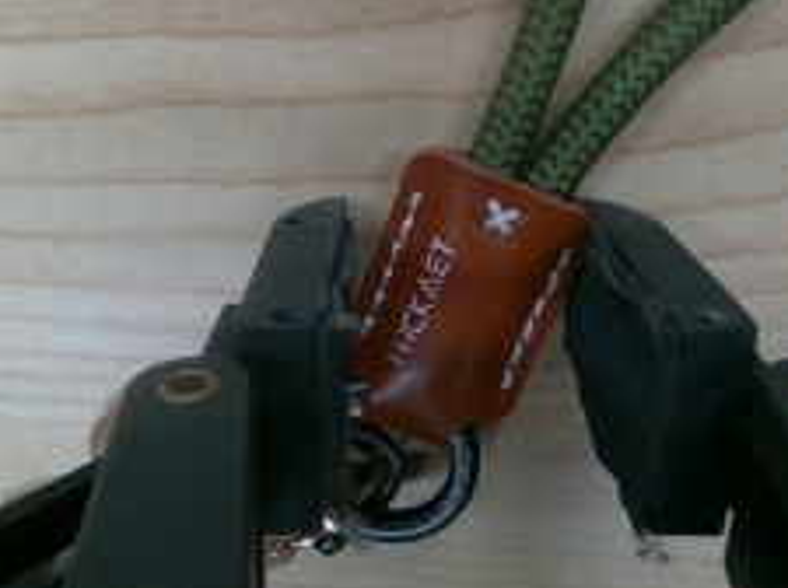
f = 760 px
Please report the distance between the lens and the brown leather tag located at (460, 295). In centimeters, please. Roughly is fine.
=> About 8 centimeters.
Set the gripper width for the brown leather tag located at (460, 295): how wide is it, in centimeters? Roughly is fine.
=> Something like 2 centimeters.
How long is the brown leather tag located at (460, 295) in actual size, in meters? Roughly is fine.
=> I'd say 0.03 meters.
